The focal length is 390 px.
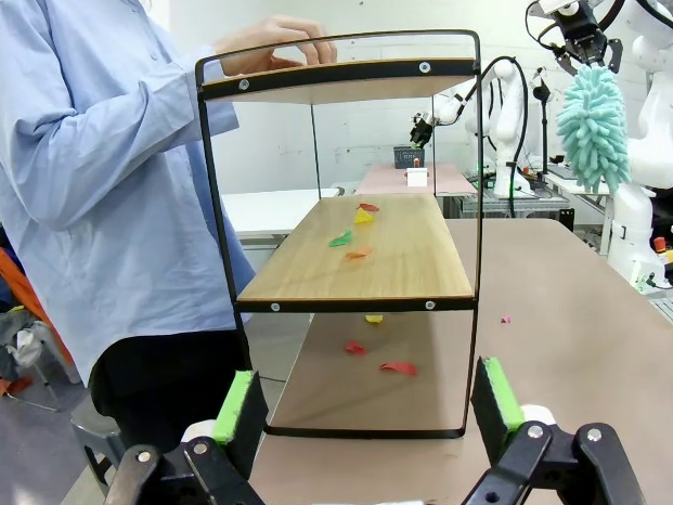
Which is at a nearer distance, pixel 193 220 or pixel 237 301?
pixel 237 301

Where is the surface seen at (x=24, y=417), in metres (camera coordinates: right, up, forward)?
(-1.671, -0.849, 1.468)

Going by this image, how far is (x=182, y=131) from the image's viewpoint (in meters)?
0.365

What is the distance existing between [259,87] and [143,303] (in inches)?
12.51

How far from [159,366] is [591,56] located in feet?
2.607

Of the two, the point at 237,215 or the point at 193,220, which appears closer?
the point at 193,220

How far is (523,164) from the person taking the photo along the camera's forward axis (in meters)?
2.330

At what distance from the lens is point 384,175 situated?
227.4cm

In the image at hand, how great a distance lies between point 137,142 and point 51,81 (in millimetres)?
148

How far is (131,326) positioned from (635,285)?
42.37 inches

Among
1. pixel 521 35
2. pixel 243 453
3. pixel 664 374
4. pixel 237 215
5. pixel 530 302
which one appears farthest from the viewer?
pixel 521 35

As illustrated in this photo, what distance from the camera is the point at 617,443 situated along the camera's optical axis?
0.239 feet

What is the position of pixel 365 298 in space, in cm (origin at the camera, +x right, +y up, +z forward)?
(2.3, -3.7, 31.0)

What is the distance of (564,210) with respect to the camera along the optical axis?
182.2 centimetres

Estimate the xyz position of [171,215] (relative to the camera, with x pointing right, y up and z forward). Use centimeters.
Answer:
(-21.0, 4.9, 46.8)

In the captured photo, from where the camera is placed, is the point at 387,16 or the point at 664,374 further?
the point at 387,16

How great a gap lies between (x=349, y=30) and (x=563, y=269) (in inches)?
122.78

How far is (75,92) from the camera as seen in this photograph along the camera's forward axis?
13.84 inches

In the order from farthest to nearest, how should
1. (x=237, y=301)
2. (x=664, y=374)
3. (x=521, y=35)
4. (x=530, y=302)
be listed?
(x=521, y=35)
(x=530, y=302)
(x=664, y=374)
(x=237, y=301)

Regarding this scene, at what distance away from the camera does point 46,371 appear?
6.124ft

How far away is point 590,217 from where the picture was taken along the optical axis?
3.269m

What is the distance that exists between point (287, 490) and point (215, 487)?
282 mm

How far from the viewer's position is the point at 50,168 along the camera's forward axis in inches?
12.07
